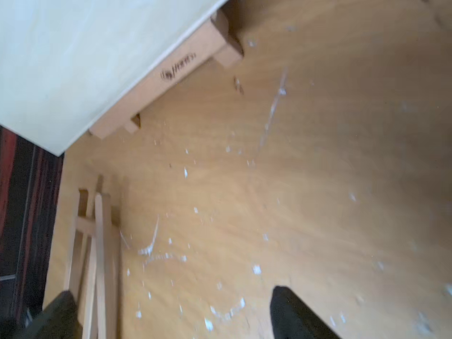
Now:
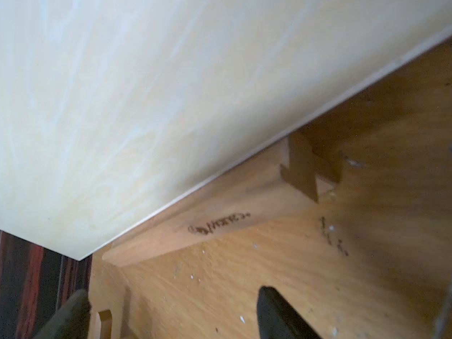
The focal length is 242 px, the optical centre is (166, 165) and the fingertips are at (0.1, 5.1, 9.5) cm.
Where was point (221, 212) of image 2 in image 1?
[181, 55]
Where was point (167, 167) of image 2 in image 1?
[151, 33]
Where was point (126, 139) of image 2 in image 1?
[130, 6]
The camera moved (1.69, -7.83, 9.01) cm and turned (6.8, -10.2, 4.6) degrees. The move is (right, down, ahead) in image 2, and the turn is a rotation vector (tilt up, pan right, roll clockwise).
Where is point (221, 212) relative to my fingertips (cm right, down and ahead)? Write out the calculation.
Match in image 1: (181, 55)
Lens distortion: small, but non-square pixels can throw off triangulation
Estimated depth ≈ 10.4 cm
Right of the camera = (x − centre x) × depth ÷ focal length = (221 − 166) × 10.4 ÷ 242 = 2.4 cm
Down from the camera = (y − centre y) × depth ÷ focal length = (212 − 165) × 10.4 ÷ 242 = 2.0 cm
From the fingertips = (right, down, depth) − fingertips = (2.4, 2.0, 10.4) − (0.1, 5.1, 9.5) = (2.3, -3.1, 0.9) cm
Between the fingers? no
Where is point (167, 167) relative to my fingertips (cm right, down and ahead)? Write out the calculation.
Match in image 1: (151, 33)
Lens distortion: small, but non-square pixels can throw off triangulation
Estimated depth ≈ 12.6 cm
Right of the camera = (x − centre x) × depth ÷ focal length = (167 − 166) × 12.6 ÷ 242 = 0.1 cm
Down from the camera = (y − centre y) × depth ÷ focal length = (167 − 165) × 12.6 ÷ 242 = 0.1 cm
From the fingertips = (right, down, depth) − fingertips = (0.1, 0.1, 12.6) − (0.1, 5.1, 9.5) = (0.0, -5.0, 3.1) cm
Between the fingers? no
